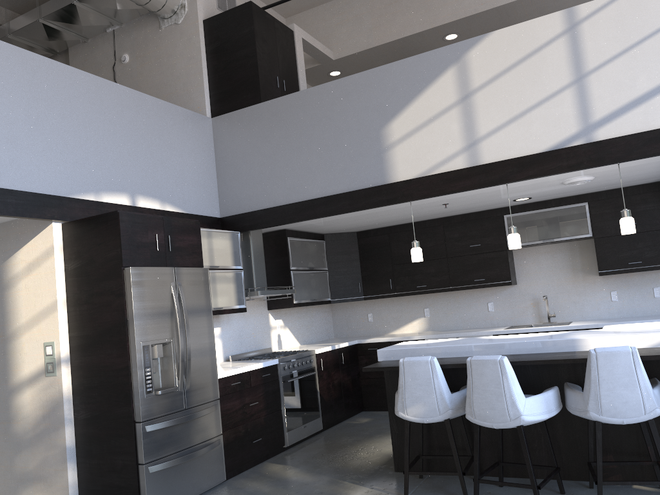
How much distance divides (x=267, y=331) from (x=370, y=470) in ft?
8.02

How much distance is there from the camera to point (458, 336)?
6.51 meters

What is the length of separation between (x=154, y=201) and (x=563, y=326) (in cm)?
433

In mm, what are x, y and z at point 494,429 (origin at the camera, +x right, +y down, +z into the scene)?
(1191, 1258, 4149)

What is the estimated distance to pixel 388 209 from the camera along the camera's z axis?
19.7ft

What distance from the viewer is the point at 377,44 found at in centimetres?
738

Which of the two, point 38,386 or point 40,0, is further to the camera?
point 40,0

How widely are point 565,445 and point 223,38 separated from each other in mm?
5128

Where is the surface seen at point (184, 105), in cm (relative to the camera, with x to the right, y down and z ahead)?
(-162, -168, 636)

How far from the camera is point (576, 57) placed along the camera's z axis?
4.49 metres

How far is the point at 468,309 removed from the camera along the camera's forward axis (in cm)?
717

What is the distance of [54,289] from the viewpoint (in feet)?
14.1

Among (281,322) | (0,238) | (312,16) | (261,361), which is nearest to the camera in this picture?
(0,238)

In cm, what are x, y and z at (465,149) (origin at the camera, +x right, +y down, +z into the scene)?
(115, -91, 489)

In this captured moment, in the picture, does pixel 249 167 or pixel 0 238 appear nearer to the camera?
pixel 0 238

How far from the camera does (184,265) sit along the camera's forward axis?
15.2 feet

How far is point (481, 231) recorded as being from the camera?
679cm

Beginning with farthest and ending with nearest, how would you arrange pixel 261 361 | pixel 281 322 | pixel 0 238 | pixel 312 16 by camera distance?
pixel 312 16 → pixel 281 322 → pixel 261 361 → pixel 0 238

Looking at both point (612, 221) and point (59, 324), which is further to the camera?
point (612, 221)

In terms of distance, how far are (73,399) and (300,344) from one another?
3319 millimetres

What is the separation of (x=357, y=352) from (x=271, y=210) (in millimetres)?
2339

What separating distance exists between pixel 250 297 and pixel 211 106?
2.19 metres

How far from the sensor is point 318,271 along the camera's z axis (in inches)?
281
